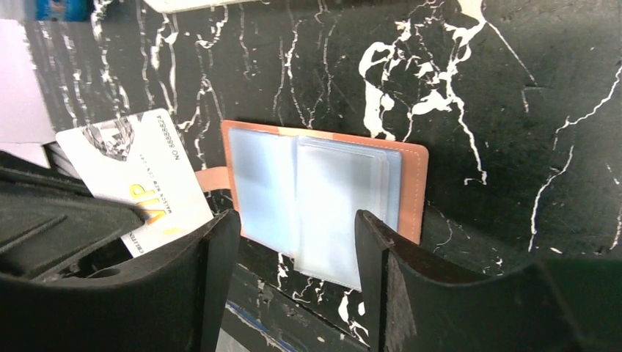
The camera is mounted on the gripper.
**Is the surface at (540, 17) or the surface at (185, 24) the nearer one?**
The surface at (540, 17).

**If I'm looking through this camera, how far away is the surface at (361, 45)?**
About 170 mm.

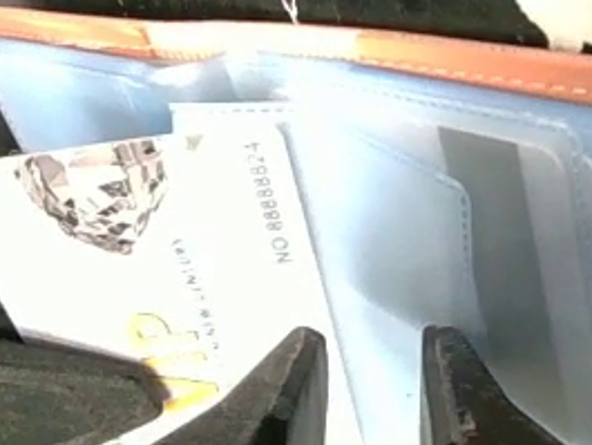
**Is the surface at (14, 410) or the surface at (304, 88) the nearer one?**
The surface at (304, 88).

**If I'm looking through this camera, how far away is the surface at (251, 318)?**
About 172 mm.

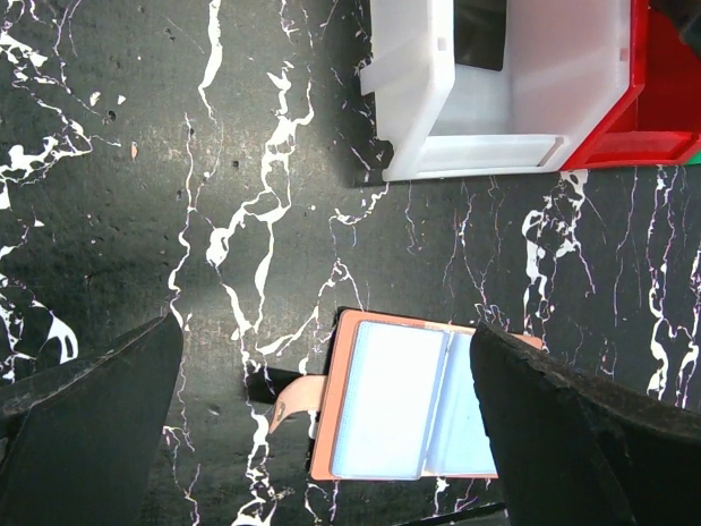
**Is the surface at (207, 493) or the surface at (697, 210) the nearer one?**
The surface at (207, 493).

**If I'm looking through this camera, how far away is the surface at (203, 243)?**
About 257 mm.

